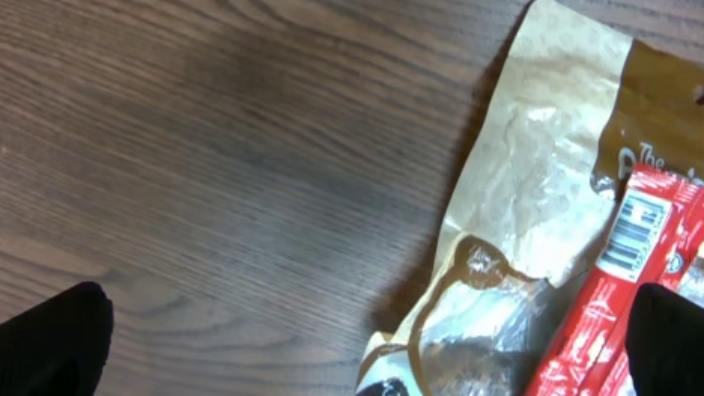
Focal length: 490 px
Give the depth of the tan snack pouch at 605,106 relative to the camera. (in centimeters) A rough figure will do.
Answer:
19 cm.
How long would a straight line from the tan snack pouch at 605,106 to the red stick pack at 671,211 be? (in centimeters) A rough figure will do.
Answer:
5 cm.
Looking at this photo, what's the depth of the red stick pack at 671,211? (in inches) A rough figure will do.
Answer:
7 in.
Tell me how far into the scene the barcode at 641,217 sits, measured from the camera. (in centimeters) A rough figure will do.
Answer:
17 cm.
